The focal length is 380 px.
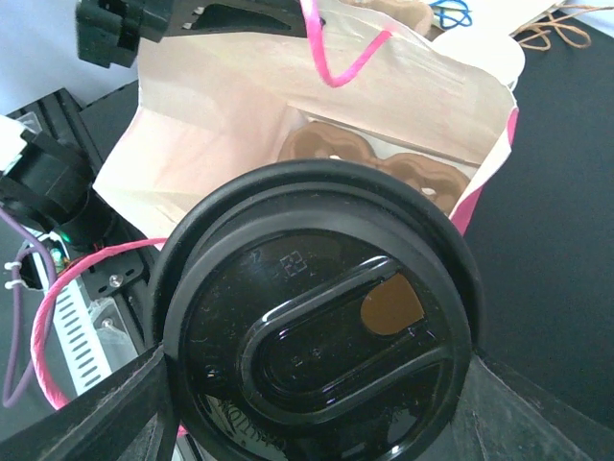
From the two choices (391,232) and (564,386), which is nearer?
(391,232)

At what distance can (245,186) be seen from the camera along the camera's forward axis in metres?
0.10

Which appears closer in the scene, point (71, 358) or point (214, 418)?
point (214, 418)

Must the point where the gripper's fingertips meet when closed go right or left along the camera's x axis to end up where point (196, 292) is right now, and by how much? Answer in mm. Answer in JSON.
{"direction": "left", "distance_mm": 27}

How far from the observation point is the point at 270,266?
0.280 feet

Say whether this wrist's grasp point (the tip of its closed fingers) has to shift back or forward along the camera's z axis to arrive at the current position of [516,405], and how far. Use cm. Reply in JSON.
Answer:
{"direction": "back", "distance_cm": 3.6}

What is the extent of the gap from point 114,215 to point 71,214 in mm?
67

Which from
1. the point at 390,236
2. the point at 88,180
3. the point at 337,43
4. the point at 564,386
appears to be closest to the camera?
the point at 390,236

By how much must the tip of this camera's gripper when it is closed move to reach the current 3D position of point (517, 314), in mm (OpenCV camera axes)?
(215, 51, 282)

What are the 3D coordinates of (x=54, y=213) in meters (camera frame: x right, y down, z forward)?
(-0.247, -0.018, 0.369)

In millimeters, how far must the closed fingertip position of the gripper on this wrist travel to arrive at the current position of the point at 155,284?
46

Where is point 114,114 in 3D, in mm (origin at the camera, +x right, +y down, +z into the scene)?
(-296, -184, 586)

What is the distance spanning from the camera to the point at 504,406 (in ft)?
0.20

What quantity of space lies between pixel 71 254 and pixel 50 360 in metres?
0.12

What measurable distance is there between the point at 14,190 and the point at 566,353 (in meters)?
0.54

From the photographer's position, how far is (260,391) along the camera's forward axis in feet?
0.29

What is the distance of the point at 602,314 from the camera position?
1.208ft

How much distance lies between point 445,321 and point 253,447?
57 mm

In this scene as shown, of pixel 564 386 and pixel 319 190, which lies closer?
pixel 319 190

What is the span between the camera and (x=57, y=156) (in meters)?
0.37

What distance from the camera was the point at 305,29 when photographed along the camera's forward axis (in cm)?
19.2

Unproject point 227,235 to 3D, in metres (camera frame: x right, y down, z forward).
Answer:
(-0.016, 0.001, 0.082)

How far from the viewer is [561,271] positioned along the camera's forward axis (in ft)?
1.29

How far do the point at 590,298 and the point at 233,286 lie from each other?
0.43 meters

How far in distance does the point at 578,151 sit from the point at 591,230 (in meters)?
0.11

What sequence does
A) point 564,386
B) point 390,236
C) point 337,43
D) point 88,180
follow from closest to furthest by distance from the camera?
point 390,236 → point 337,43 → point 564,386 → point 88,180

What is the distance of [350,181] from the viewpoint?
94mm
